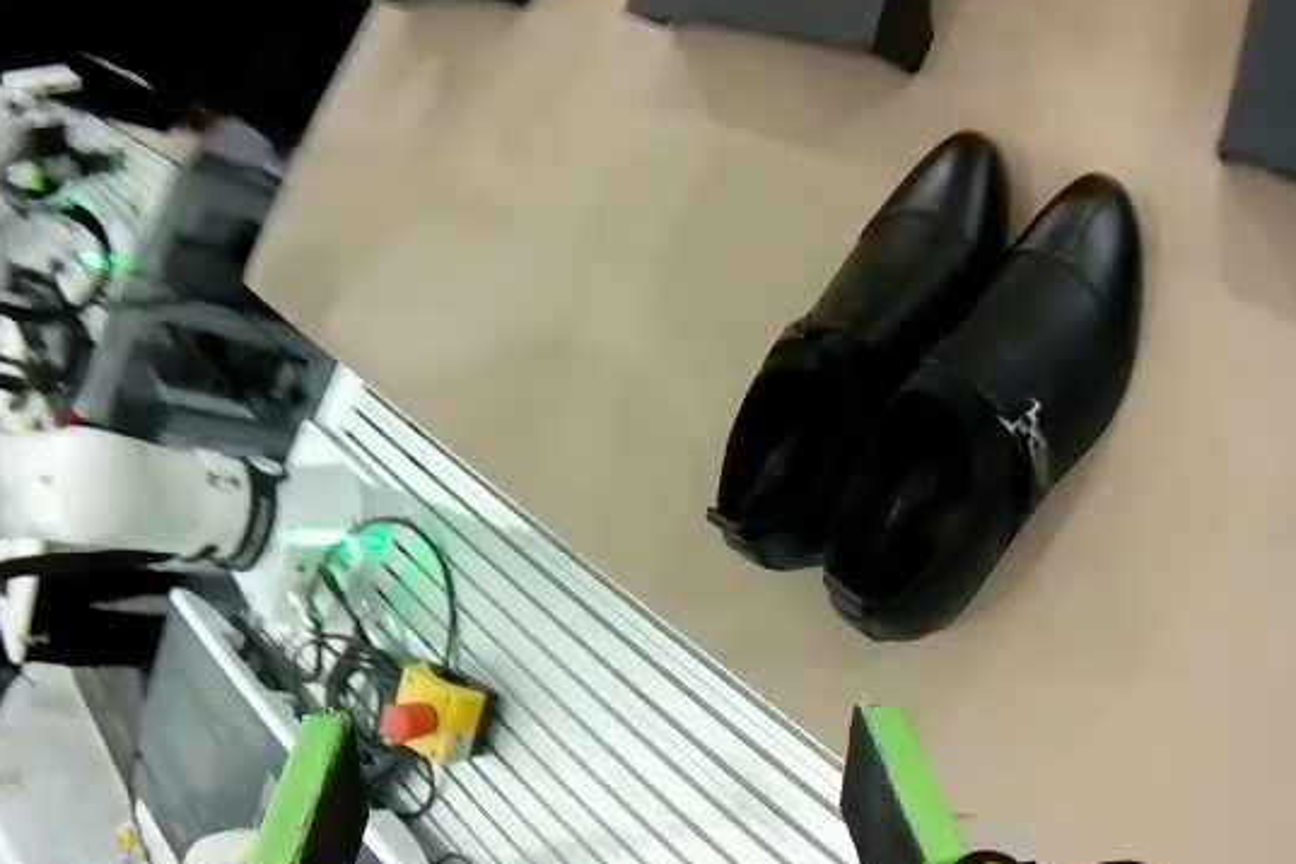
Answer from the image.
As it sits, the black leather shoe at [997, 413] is four inches tall.
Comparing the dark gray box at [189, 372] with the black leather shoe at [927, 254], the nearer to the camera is the black leather shoe.
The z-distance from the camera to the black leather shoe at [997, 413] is fourteen inches.
